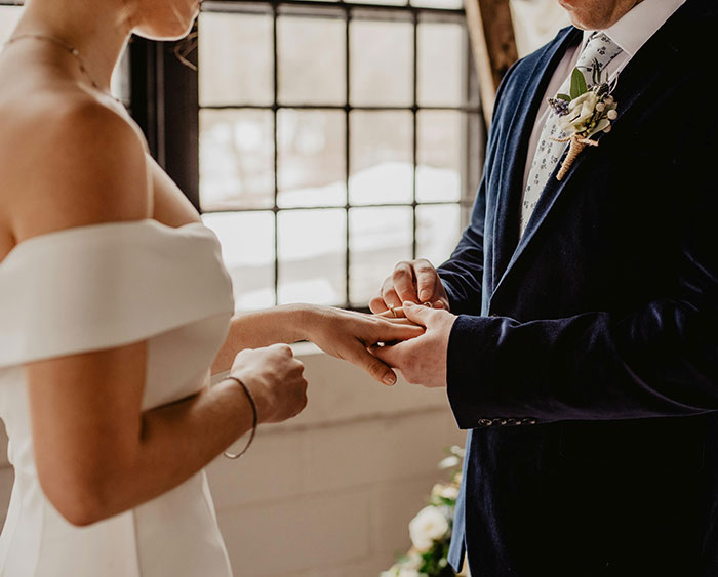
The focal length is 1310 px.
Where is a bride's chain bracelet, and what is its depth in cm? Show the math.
Location: (253, 419)
Endpoints: (243, 454), (246, 385)
Size in pixels = sqrt((246 - 243)**2 + (454 - 385)**2) = 69 px
Actual size ~ 6.5 cm
Depth = focal length * actual size / size in pixels = 1310 * 6.5 / 69 = 123.4 cm
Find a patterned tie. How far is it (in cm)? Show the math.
Location: (551, 125)
Endpoints: (520, 234), (602, 33)
Size in pixels = sqrt((602 - 520)**2 + (234 - 33)**2) = 217 px
Actual size ~ 26.1 cm
Depth = focal length * actual size / size in pixels = 1310 * 26.1 / 217 = 157.6 cm
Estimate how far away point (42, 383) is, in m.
1.101
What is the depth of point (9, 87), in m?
1.158
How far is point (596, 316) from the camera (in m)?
1.443
